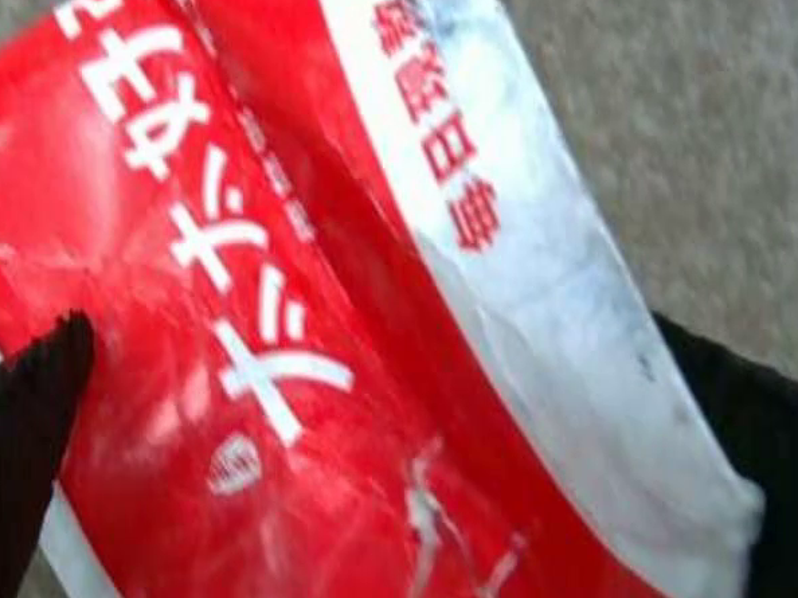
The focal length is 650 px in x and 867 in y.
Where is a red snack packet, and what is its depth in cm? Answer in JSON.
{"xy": [403, 503], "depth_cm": 12.0}
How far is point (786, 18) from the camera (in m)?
0.207
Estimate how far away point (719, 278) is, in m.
0.176
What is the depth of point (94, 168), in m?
0.120
